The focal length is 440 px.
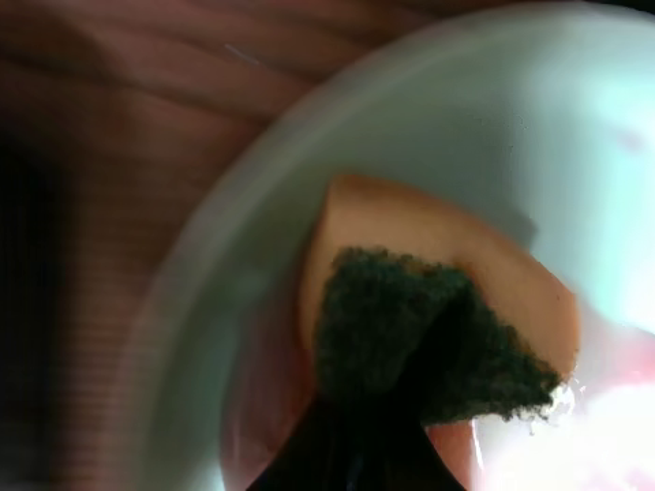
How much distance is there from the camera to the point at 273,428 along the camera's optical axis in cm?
11.6

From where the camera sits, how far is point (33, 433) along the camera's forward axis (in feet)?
0.404

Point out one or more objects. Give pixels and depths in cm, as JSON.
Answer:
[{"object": "sponge", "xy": [388, 295], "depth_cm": 10.0}]

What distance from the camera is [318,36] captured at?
11.7cm

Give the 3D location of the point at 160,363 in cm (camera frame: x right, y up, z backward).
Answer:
(-4.3, -3.1, -11.8)

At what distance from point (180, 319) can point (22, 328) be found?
0.041m

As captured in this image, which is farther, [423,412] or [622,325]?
[622,325]

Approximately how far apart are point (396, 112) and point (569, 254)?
0.213 feet

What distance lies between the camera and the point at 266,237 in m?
0.119

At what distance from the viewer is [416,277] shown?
10.2 cm

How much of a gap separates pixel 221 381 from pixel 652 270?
0.423ft

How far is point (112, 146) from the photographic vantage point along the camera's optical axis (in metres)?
0.117

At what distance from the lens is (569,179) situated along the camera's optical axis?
0.400 feet

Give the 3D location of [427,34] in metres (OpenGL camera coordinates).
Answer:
(0.027, 0.057, -0.118)

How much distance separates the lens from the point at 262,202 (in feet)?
0.388

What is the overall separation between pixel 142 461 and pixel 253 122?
96 millimetres
